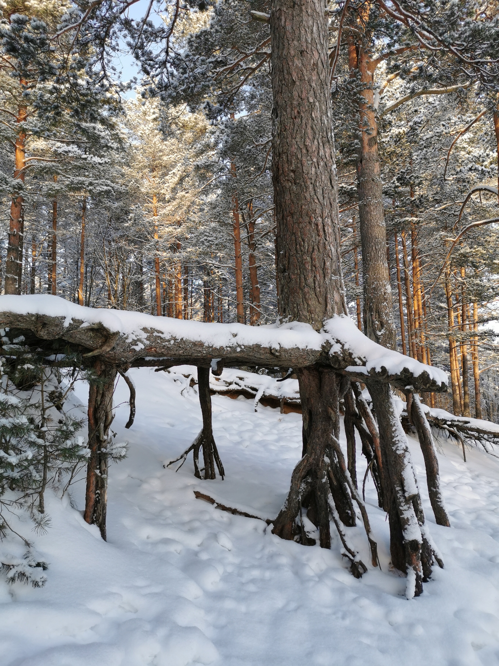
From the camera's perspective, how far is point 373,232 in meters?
6.19

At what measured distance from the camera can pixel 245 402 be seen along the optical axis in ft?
27.8

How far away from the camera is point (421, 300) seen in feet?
43.1

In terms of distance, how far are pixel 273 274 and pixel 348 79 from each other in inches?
324

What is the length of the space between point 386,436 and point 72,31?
274 inches

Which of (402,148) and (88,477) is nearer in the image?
(88,477)

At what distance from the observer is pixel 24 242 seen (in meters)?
15.6

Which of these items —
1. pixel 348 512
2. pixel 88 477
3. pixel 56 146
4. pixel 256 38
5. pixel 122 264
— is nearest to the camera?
pixel 88 477

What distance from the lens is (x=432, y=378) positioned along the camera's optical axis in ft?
7.41

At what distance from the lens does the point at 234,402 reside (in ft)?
27.5

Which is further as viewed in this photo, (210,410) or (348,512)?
(210,410)

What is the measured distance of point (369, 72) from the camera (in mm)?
6309

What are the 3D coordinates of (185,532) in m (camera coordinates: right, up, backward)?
(-0.50, -1.57, -2.65)

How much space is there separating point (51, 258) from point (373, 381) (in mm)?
18522

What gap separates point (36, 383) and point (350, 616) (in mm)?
2518

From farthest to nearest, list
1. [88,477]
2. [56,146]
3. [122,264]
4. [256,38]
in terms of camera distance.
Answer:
[56,146] > [122,264] > [256,38] > [88,477]

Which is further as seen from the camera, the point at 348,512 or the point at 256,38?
the point at 256,38

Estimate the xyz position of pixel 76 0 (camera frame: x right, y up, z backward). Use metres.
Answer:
(-2.17, 4.16, -4.23)

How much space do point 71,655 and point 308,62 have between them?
4.41 metres

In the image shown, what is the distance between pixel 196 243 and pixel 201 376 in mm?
12536

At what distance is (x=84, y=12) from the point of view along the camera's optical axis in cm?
425

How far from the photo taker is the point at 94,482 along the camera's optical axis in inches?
92.4

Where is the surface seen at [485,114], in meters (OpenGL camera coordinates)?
(4.75, 4.40, -6.82)
